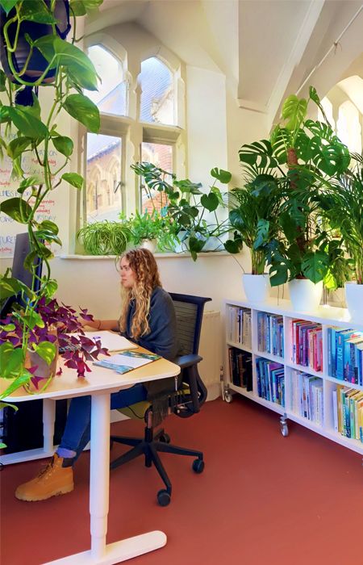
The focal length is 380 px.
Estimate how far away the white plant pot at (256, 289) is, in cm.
288.9
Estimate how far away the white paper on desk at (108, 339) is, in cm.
204.7
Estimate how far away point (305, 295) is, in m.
2.527
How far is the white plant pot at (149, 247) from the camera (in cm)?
287.3
